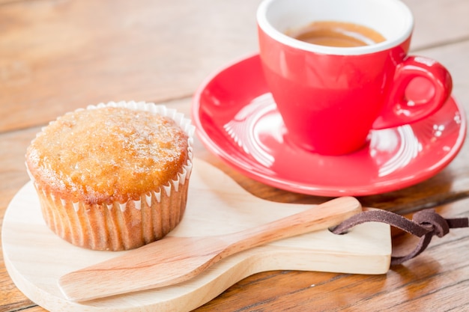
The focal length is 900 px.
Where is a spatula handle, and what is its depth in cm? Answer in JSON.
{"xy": [294, 224], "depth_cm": 34.6}
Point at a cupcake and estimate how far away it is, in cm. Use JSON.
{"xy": [112, 173], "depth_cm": 33.4}
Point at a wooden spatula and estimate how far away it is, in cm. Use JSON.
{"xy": [193, 253], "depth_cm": 33.5}
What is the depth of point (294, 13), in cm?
41.2
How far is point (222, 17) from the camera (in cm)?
52.6
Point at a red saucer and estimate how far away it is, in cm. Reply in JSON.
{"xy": [302, 171], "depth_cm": 38.9}
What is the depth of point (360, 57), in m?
0.364
